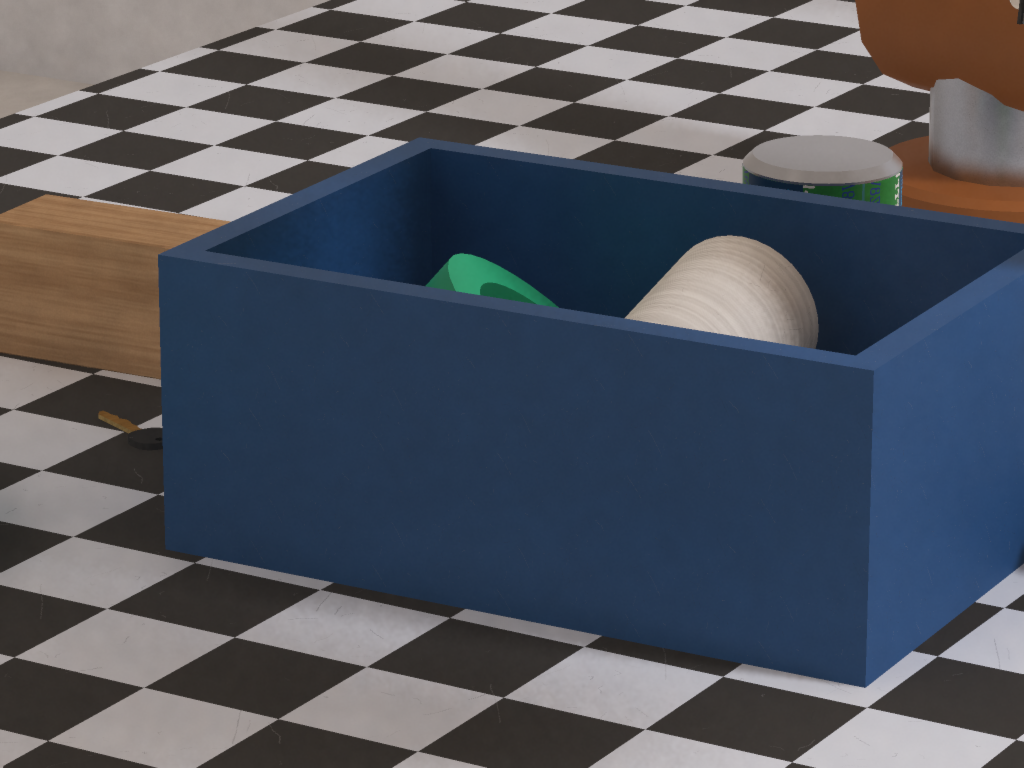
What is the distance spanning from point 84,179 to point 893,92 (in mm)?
461

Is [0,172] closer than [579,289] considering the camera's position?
No

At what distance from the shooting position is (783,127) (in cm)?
236.2

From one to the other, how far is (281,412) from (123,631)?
10.7 centimetres

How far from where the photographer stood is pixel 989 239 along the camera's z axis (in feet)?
5.720

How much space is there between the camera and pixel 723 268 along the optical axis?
174.1 cm

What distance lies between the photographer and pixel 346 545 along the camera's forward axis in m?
1.702

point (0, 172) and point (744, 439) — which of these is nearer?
point (744, 439)

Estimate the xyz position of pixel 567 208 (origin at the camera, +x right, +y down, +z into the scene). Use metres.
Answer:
(0.023, -0.072, 1.833)

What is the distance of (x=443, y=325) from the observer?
1.653 meters

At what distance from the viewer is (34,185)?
225.2 cm

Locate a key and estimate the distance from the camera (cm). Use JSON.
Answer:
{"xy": [135, 432], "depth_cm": 187.1}

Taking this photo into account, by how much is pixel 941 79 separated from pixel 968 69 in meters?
0.030

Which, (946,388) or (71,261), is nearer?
(946,388)

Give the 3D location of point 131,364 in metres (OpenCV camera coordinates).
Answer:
(-0.167, -0.009, 1.954)

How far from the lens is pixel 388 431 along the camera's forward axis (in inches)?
66.06

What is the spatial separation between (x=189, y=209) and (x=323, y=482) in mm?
533

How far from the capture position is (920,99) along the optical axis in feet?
7.935
